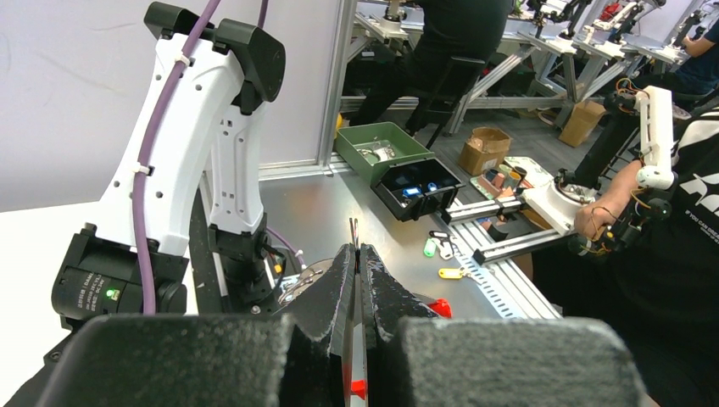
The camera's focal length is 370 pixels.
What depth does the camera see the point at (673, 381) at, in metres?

0.731 m

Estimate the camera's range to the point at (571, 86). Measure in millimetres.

3379 mm

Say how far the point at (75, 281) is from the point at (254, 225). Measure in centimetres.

25.0 cm

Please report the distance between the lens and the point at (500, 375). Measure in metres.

0.030 m

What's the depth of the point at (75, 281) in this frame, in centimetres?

26.8 cm

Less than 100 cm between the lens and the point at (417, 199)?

Yes

